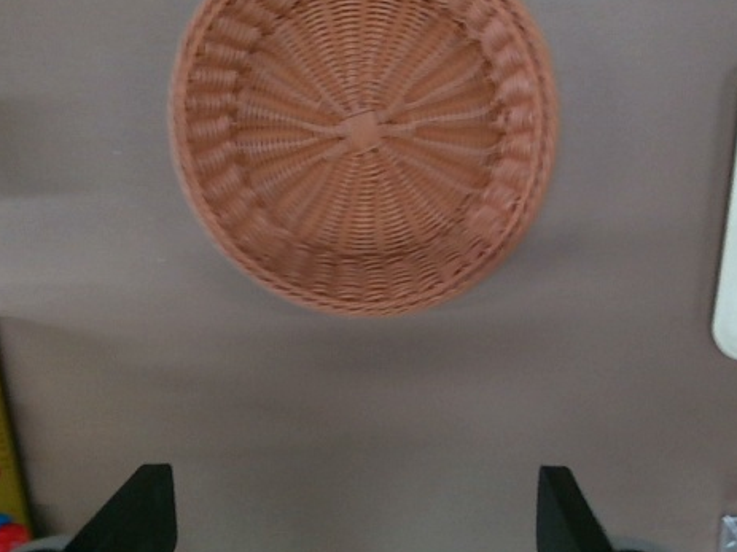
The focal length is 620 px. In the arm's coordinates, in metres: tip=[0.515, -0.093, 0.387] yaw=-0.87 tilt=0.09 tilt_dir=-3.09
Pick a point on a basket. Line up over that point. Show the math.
Basket: at (365, 134)
Spot straight below the gripper: (413, 235)
Error right in the image ≈ -0.040 m
Error up in the image ≈ 0.085 m
Image right, in the arm's axes = (cos(yaw), sin(yaw)) = (cos(-0.87), sin(-0.87)) = (0.645, -0.764)
Image up, in the arm's axes = (-sin(yaw), cos(yaw)) = (0.764, 0.645)
Move = error right × image right + error up × image up = -0.040 × (0.645, -0.764) + 0.085 × (0.764, 0.645) = (0.039, 0.085) m
New position = tip + move = (0.515, -0.093) + (0.039, 0.085) = (0.554, -0.008) m
Length of the move = √(0.039² + 0.085²) = 0.094 m
Lined up to begin with (within 0.02 m)? 0.094 ≥ 0.02, so no
